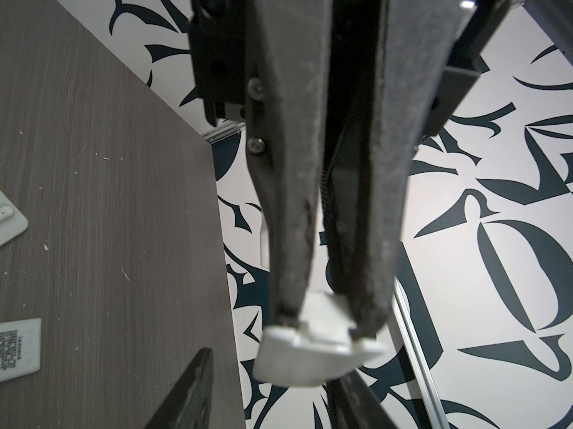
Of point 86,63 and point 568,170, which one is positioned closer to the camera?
point 86,63

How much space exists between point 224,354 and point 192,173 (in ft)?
1.420

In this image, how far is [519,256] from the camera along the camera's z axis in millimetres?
575

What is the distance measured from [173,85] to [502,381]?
988 mm

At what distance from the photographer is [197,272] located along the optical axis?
1.911ft

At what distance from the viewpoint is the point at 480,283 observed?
58.2 cm

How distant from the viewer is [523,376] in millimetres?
526

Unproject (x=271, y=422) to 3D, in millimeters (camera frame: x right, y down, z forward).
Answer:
(-37, 465, 621)

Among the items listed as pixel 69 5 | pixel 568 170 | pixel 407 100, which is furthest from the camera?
pixel 568 170

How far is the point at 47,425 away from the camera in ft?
0.841

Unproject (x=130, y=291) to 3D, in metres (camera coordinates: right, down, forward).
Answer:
(-0.248, 0.115, 0.399)

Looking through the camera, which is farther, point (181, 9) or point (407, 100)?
point (181, 9)

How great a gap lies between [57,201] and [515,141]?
895 mm

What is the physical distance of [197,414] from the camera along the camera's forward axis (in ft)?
0.239

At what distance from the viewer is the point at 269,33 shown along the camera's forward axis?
0.184 feet

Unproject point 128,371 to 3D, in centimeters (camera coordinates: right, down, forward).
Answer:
(-22.6, 21.0, 35.9)

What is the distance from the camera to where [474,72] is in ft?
0.299

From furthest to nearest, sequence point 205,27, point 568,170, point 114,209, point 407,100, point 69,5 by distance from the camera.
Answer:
point 568,170 → point 69,5 → point 114,209 → point 205,27 → point 407,100

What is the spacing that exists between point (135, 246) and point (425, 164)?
2.216ft

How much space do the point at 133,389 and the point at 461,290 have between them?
2.113 ft

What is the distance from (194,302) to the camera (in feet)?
1.774

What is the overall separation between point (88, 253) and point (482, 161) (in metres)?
0.811

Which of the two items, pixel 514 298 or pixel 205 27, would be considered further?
pixel 514 298
